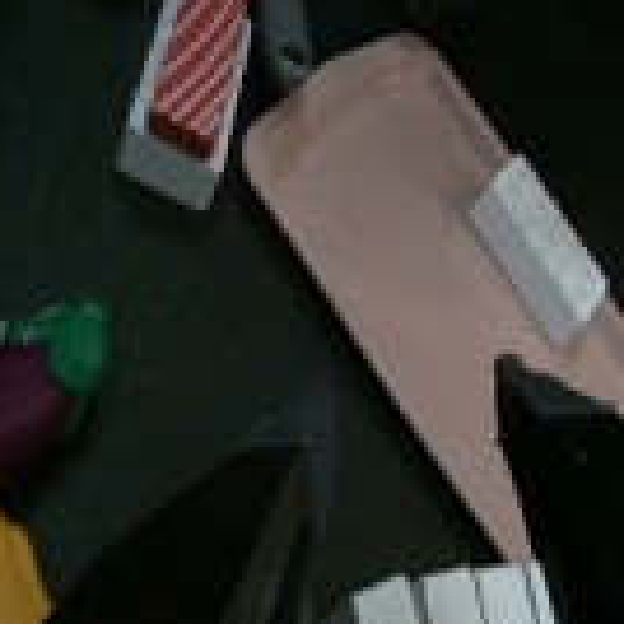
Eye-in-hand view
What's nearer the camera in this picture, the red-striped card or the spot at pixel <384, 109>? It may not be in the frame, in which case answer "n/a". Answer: red-striped card
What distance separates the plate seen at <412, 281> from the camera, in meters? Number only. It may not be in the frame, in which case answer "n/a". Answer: 0.332
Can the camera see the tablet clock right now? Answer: No
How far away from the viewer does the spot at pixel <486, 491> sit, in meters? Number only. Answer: 0.300
